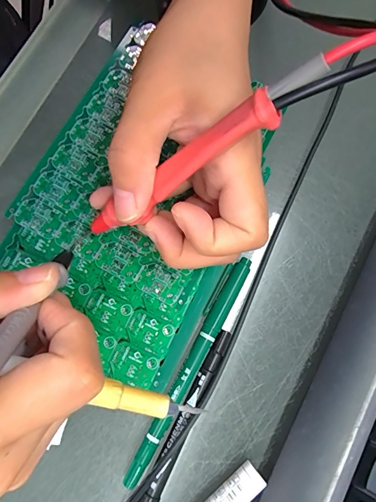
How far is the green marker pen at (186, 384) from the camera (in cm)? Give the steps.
Edges: (246, 258), (127, 489)
Real size across the view ≈ 15.0 cm
Size in pixels = √((246 - 127)² + (489 - 258)²) = 260 px
Focal length ≈ 350 px
Distance from the camera = focal length × real size / size in pixels = 350 × 15.0 / 260 = 20.2 cm
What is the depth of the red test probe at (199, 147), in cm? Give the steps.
Edges: (95, 233), (326, 61)
Real size across the view ≈ 12.0 cm
Size in pixels = √((326 - 95)² + (233 - 61)²) = 288 px
Distance from the camera = focal length × real size / size in pixels = 350 × 12.0 / 288 = 14.6 cm
